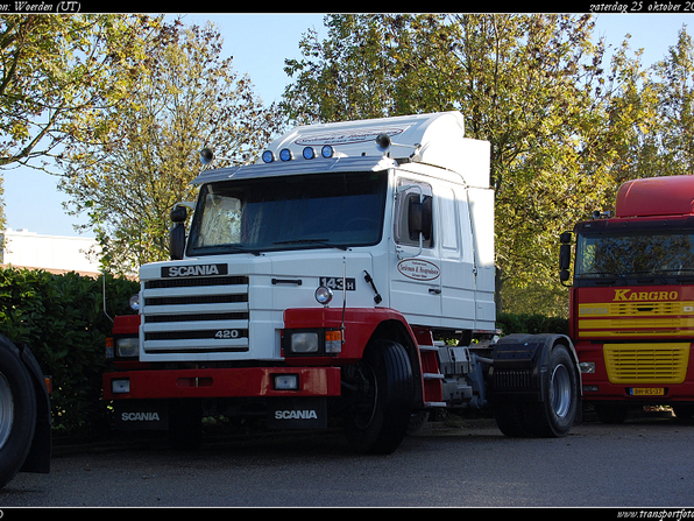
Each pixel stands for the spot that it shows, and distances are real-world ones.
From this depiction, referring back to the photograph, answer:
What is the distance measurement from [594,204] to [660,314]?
9.93 m

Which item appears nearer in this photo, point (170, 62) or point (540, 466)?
point (540, 466)

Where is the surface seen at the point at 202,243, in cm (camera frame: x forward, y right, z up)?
(1108, -166, 20)

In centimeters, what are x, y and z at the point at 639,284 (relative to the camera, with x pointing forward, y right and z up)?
(1531, 462, -39)

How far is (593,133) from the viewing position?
23653 mm

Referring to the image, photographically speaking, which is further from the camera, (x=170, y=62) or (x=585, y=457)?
(x=170, y=62)

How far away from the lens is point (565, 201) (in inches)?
933

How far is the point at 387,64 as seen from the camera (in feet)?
77.6

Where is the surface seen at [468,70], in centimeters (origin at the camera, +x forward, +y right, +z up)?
(2277, 286, 445)

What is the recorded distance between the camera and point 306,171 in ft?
35.3

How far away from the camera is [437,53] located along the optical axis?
2289cm

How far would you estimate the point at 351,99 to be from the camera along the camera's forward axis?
24.1 meters

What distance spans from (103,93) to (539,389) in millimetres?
8446

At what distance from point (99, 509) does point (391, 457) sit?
158 inches

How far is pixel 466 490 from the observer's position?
791cm

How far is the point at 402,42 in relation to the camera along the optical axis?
23354 mm

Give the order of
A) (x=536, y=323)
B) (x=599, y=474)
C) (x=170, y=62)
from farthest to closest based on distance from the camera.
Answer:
(x=170, y=62), (x=536, y=323), (x=599, y=474)

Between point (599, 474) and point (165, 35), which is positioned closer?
point (599, 474)

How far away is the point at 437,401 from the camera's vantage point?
10844 mm

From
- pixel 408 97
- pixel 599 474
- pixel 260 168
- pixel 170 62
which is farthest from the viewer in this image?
pixel 170 62

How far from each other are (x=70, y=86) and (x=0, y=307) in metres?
5.72

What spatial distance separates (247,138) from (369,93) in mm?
5460

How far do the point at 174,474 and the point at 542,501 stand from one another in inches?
139
